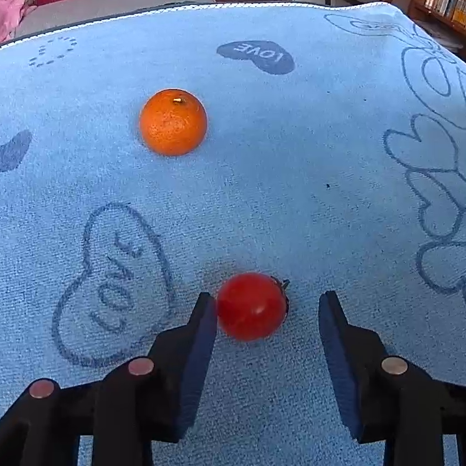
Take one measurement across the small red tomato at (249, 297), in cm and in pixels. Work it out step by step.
Real size: about 2.7 cm
Endpoints: (245, 273), (258, 340)
Size in the image = sqrt((258 - 245)^2 + (340 - 273)^2) = 68 px
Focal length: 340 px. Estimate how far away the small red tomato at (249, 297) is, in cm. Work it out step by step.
Depth = focal length * real size / size in the image = 340 * 2.7 / 68 = 13.5 cm
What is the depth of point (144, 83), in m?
0.24
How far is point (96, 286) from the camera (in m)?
0.14
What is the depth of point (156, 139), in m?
0.18
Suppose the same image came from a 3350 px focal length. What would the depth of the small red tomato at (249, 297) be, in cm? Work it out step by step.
Depth = focal length * real size / size in the image = 3350 * 2.7 / 68 = 133.0 cm
